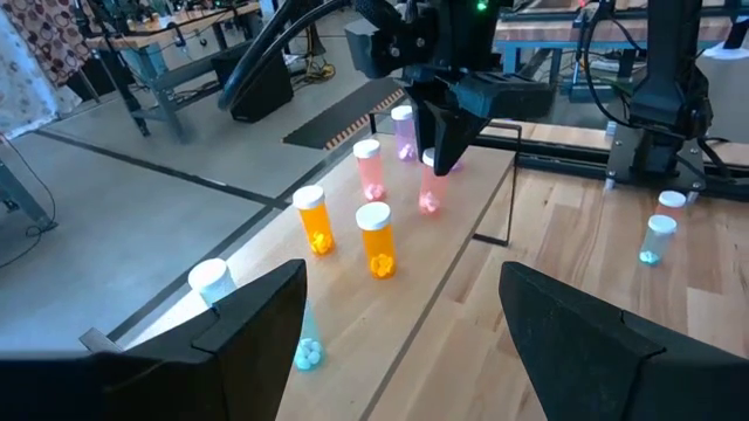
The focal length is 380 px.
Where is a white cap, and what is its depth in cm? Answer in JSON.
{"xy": [372, 214], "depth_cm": 28.5}
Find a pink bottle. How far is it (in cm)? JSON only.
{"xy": [368, 146], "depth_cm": 38.4}
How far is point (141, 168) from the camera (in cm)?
288.9
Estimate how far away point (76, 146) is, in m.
3.43
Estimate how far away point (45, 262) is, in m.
2.07
